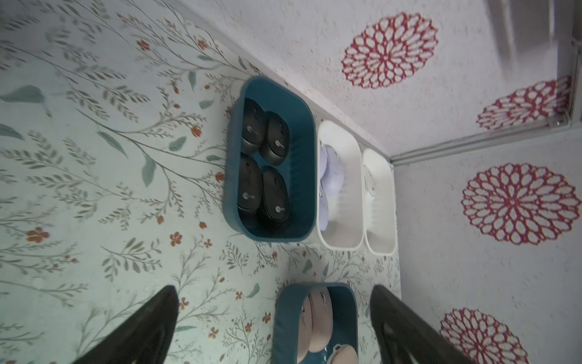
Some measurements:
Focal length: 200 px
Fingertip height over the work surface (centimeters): 22.6
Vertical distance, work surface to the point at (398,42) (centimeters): 19.4
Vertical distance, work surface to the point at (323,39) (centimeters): 10.0
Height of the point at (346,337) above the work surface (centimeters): 3.5
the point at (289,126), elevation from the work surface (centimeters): 1.6
